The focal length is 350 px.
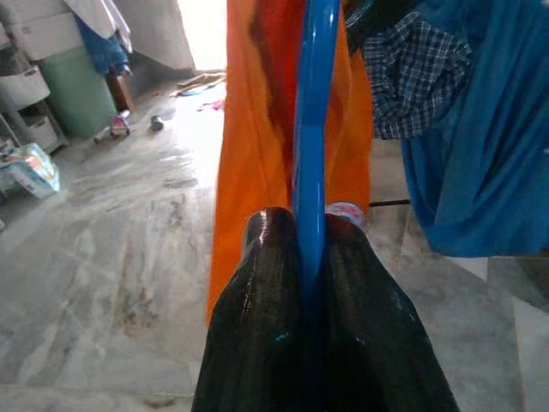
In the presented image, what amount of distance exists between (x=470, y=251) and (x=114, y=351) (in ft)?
3.295

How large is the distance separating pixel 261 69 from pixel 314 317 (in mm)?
93

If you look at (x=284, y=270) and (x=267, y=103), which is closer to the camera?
(x=284, y=270)

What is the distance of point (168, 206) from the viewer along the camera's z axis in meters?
1.459

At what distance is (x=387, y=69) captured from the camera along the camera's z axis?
71.1 cm

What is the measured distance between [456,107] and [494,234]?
36.7cm

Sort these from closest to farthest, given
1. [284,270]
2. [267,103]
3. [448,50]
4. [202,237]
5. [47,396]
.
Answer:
[284,270] < [267,103] < [448,50] < [47,396] < [202,237]

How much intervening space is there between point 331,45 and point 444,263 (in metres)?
1.116

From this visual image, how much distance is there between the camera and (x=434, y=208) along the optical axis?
913 mm

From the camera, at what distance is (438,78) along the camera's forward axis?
707 mm

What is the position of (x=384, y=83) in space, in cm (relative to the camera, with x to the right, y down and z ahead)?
(21.8, -24.5, 72.1)

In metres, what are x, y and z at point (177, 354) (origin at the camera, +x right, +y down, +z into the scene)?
(-0.264, 0.397, 0.912)

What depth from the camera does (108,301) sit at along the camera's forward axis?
107.5 cm

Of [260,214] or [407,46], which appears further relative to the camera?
[407,46]

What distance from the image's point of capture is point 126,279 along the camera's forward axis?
1.142 meters

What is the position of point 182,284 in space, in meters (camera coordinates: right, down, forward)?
(-0.303, 0.257, 1.097)

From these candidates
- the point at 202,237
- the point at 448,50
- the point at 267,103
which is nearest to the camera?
the point at 267,103

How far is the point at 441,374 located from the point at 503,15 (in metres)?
0.706

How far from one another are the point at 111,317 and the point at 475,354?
38.93 inches

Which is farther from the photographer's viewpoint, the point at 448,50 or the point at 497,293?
the point at 497,293

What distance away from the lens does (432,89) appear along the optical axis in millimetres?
721

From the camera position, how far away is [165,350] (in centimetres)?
92.2

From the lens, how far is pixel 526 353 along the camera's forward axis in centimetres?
82.6
